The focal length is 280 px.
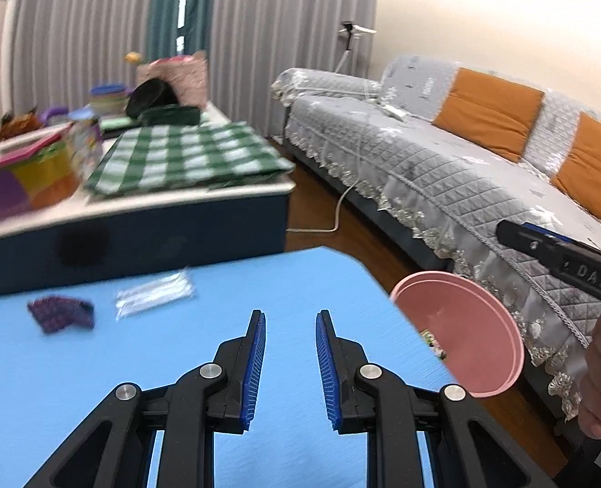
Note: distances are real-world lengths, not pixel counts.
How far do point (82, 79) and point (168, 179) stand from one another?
198.7 cm

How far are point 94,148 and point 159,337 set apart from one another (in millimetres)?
264

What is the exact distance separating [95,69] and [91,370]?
209.4cm

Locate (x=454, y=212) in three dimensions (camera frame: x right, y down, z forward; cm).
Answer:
(41.4, -8.5, 66.9)

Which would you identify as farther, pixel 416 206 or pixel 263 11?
pixel 263 11

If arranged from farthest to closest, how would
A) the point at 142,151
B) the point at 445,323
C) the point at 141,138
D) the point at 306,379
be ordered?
the point at 445,323
the point at 141,138
the point at 142,151
the point at 306,379

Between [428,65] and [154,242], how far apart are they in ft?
5.844

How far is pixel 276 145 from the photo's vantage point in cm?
196.1

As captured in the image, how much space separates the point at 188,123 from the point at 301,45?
1.863m

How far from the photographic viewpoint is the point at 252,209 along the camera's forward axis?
334 millimetres

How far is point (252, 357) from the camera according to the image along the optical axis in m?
0.086

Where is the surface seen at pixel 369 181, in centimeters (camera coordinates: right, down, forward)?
(25.5, -23.1, 100.0)

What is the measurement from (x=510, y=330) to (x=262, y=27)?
2.230 metres

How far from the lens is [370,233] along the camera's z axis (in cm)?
106.8

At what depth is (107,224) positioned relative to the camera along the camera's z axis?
262 mm

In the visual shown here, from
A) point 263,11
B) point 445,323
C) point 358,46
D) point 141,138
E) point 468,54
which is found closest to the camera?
point 141,138

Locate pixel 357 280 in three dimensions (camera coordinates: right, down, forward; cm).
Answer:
(7.6, 4.9, 36.6)

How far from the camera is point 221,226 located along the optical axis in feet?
1.073

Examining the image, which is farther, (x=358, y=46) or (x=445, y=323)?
(x=358, y=46)

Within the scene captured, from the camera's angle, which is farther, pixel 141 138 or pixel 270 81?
pixel 270 81

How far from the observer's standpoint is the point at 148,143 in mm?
405

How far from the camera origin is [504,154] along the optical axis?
906mm

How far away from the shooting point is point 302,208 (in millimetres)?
1177
